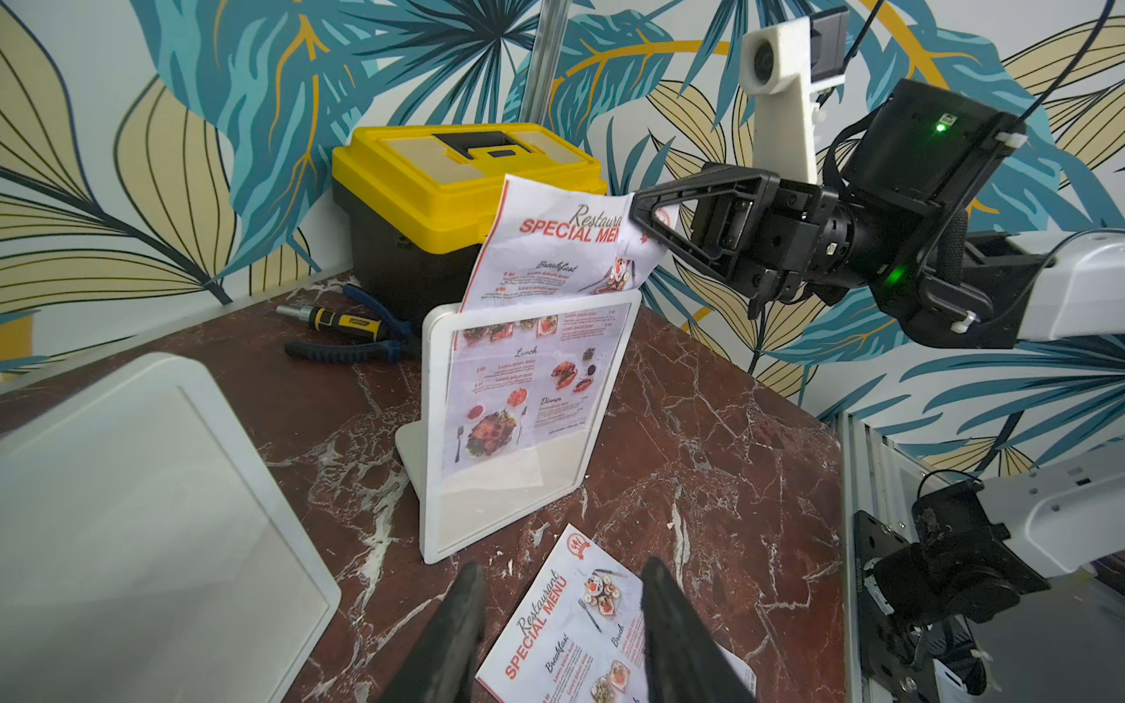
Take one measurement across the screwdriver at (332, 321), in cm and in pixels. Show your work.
Actual size ≈ 11.3 cm
Endpoints: (276, 309), (378, 331)
Apparent size = √((378 - 276)² + (331 - 309)²) = 104 px
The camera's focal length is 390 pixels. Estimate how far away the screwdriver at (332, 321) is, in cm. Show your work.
Depth = focal length × actual size / apparent size = 390 × 11.3 / 104 = 42.4 cm
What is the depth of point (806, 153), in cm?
23.4
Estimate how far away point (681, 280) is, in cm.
74.4
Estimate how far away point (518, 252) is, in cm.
21.3
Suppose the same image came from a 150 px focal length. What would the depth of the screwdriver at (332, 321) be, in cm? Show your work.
Depth = focal length × actual size / apparent size = 150 × 11.3 / 104 = 16.3 cm
